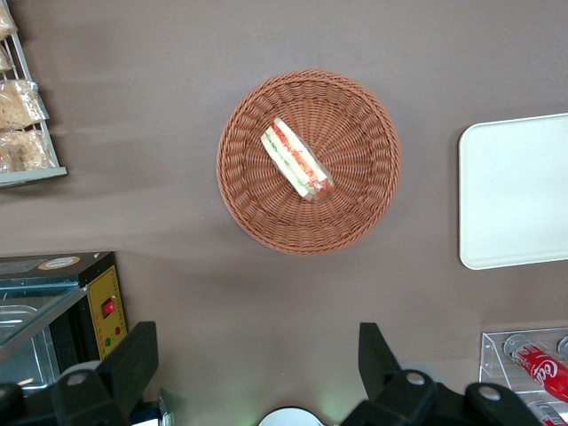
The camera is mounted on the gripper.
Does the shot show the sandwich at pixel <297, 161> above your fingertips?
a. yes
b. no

a

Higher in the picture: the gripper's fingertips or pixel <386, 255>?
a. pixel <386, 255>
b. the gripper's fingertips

a

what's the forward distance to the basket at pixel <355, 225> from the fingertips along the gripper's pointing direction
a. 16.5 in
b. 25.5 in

a

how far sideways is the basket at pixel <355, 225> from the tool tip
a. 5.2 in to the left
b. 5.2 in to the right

b

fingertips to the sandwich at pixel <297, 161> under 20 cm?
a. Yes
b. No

b

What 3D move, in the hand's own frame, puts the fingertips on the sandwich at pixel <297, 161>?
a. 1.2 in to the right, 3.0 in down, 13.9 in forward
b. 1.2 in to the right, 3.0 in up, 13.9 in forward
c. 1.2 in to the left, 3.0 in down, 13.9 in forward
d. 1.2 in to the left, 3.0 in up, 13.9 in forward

b

